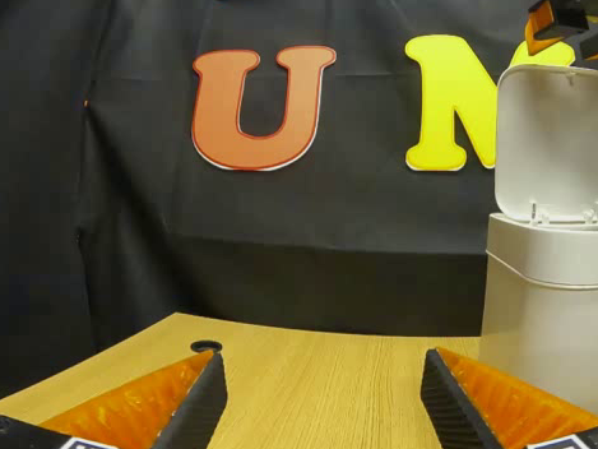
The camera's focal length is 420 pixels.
depth to point (316, 147) (inches):
29.4
point (316, 147) / point (338, 427) distance (inches):
21.4
depth at point (279, 175) (inches):
30.1
closer to viewer point (355, 269) vs point (366, 389):
point (366, 389)
range to point (338, 427) (inches):
16.3
measured depth of point (89, 22) (inches):
30.4
